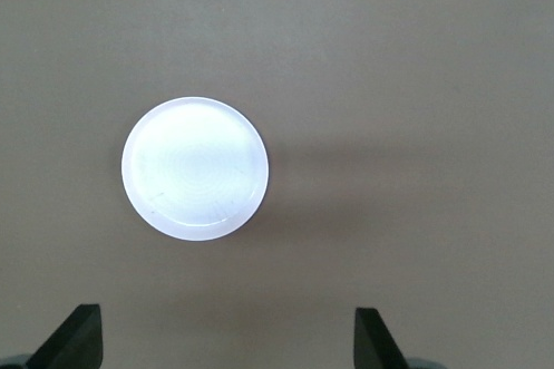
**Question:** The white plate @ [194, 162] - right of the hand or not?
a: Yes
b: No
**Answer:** b

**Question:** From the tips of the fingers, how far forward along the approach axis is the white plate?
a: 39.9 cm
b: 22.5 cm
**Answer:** a

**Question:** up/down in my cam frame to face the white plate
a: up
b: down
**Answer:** a

